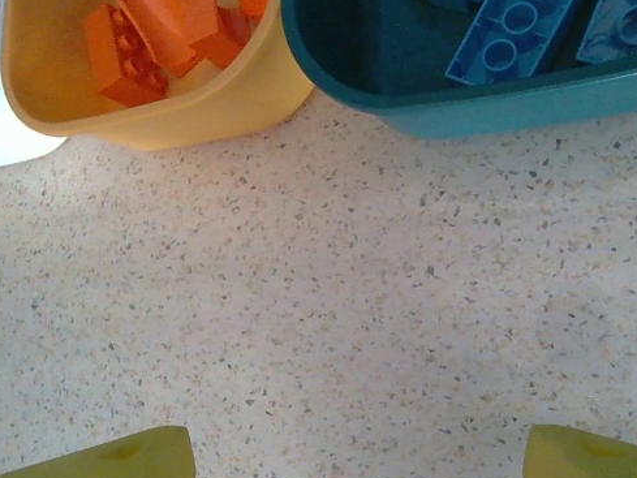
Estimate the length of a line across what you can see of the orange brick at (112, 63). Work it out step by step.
Physical span ≈ 3.2 cm
Edge pixels: (94, 75), (144, 44)
Span in pixels = sqrt((144 - 94)^2 + (75 - 44)^2) = 59 px
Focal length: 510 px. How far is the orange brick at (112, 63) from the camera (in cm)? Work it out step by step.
Depth = focal length * physical span / span in pixels = 510 * 3.2 / 59 = 27.7 cm
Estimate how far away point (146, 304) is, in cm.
28.4
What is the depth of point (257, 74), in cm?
20.5
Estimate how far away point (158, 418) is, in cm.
27.2
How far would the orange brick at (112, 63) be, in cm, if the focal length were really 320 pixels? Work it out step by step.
Depth = focal length * physical span / span in pixels = 320 * 3.2 / 59 = 17.4 cm
